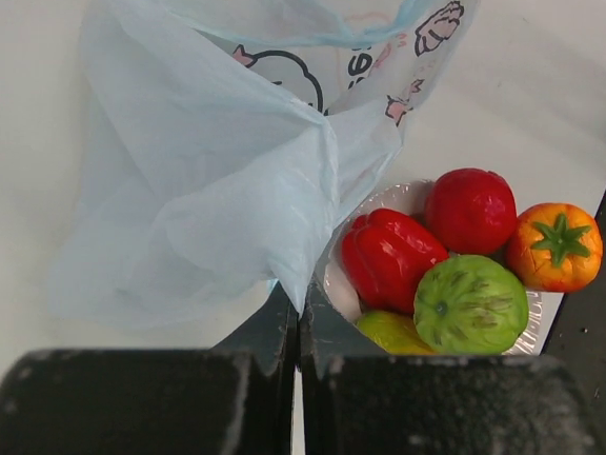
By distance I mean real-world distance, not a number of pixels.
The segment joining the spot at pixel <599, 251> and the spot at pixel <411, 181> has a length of 16.4 cm.
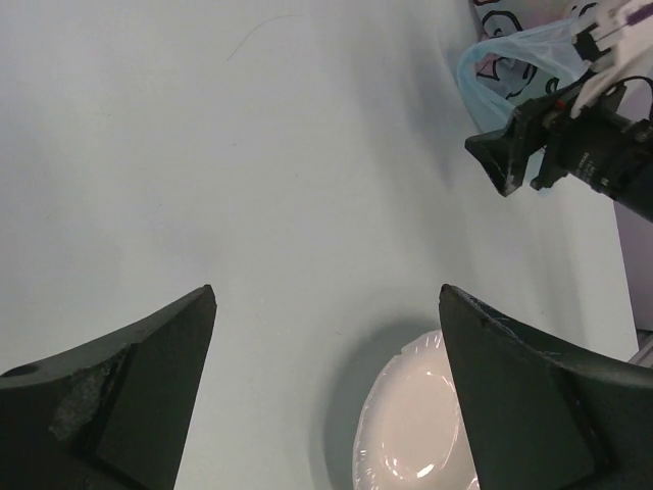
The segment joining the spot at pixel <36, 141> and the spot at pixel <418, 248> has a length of 33.4 cm.
